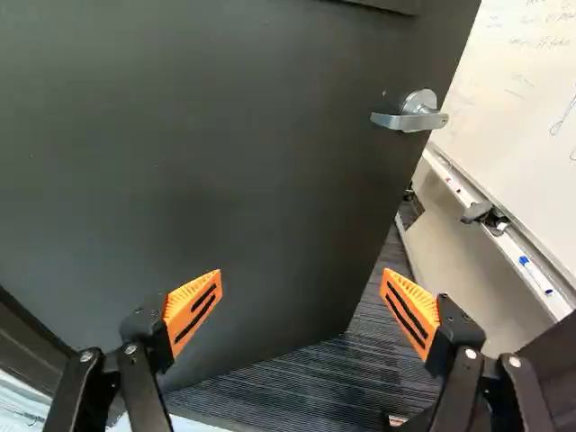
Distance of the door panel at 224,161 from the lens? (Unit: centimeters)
37.7 centimeters
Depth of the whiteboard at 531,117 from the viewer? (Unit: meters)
0.651 meters
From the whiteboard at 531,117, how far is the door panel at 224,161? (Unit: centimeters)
94.0 centimeters
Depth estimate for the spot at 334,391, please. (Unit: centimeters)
87.1 centimeters
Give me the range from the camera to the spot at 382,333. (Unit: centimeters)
106.7 centimeters
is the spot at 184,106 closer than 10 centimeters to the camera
no
